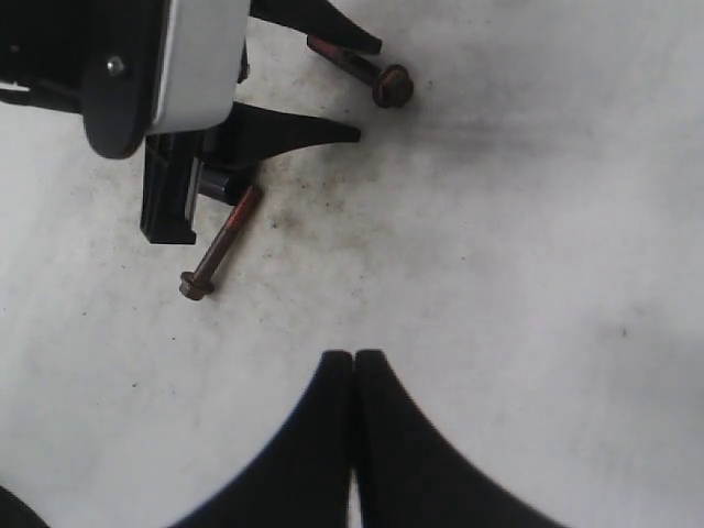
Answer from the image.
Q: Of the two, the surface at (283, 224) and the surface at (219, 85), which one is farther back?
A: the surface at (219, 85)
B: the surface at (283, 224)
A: B
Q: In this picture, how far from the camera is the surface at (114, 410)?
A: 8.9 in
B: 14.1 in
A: B
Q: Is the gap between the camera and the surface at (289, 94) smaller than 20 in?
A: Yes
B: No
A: A
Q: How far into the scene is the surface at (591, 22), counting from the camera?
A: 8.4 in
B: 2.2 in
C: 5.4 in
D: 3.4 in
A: A
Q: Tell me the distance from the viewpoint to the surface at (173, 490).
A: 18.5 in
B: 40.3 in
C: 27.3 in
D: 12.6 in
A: D
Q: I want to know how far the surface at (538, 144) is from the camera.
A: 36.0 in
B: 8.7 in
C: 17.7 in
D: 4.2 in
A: B
